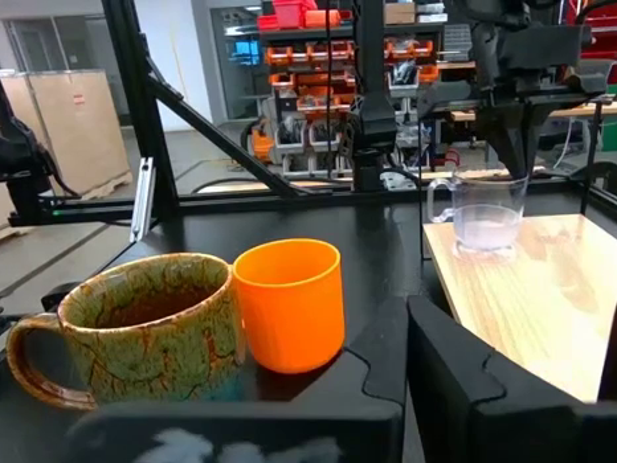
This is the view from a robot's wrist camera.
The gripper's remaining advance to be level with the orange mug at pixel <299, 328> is 19 centimeters.
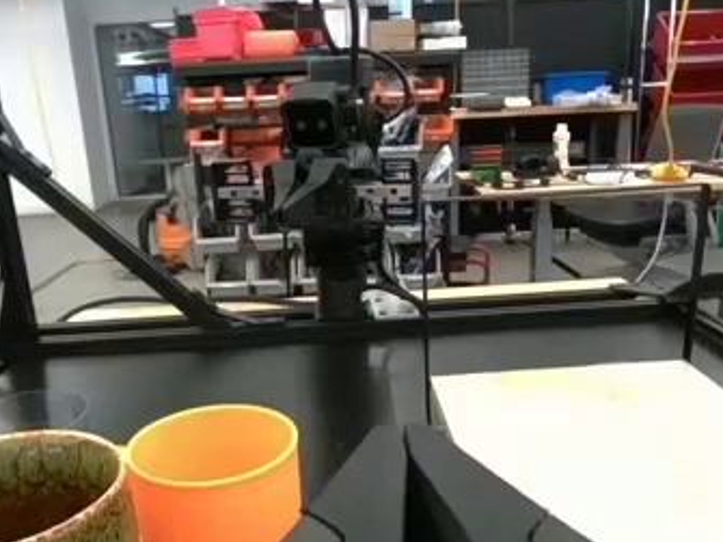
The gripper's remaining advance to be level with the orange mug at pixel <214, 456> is 24 centimeters.
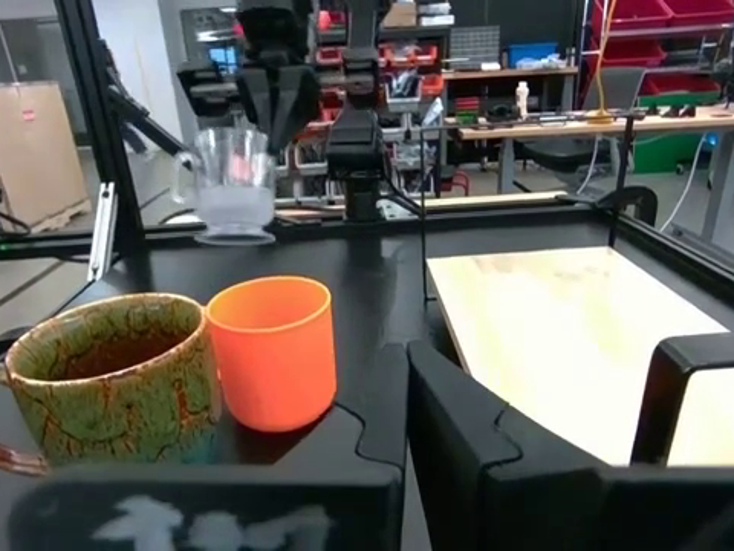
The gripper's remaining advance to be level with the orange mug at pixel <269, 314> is 25 centimeters.
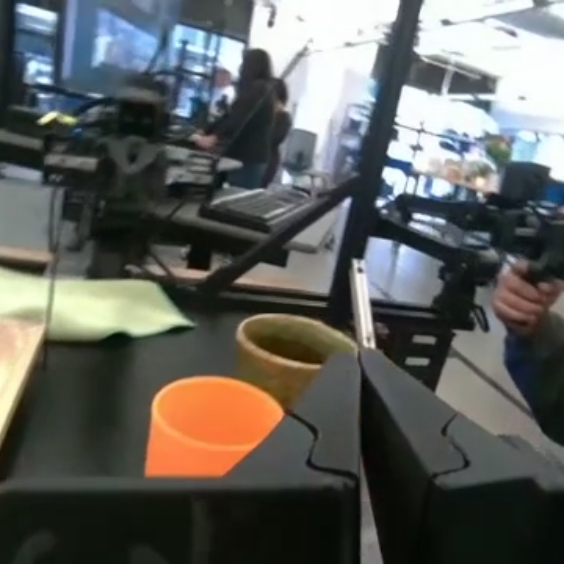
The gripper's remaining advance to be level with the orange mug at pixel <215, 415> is 22 centimeters.
